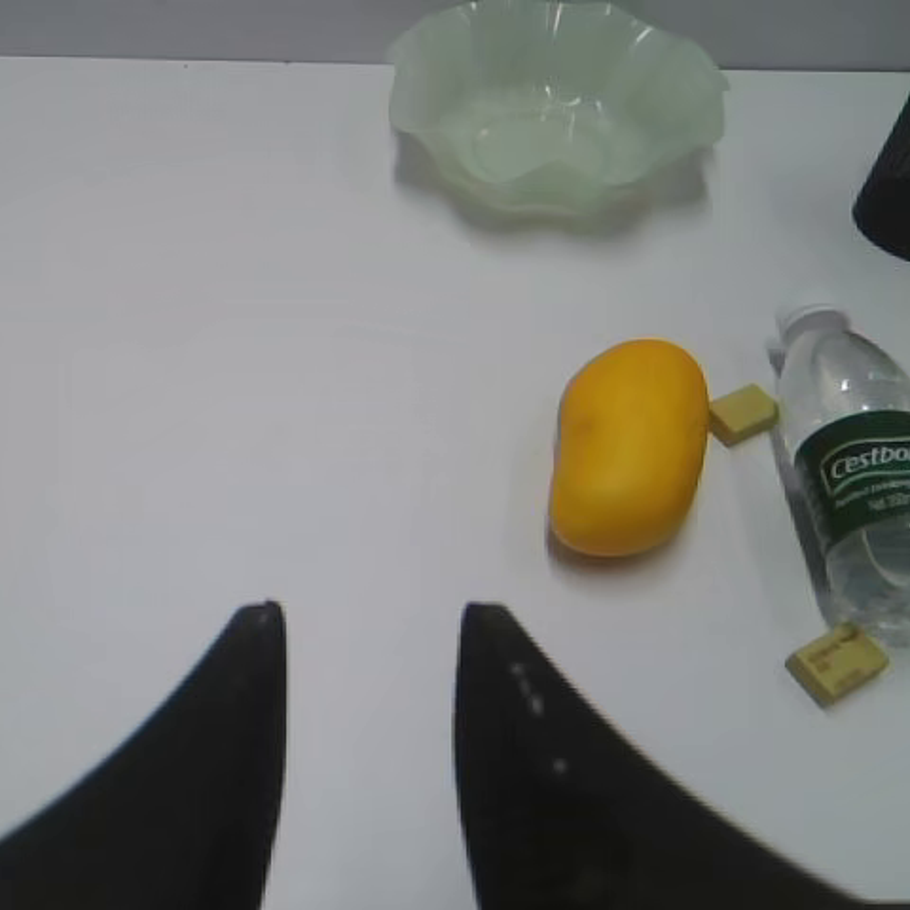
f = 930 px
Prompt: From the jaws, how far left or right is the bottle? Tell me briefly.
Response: 0.208 metres to the right.

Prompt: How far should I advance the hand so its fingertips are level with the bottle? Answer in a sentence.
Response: It's 0.257 metres.

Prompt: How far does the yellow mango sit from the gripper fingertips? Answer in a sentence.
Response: The fingertips are 0.305 metres from the yellow mango.

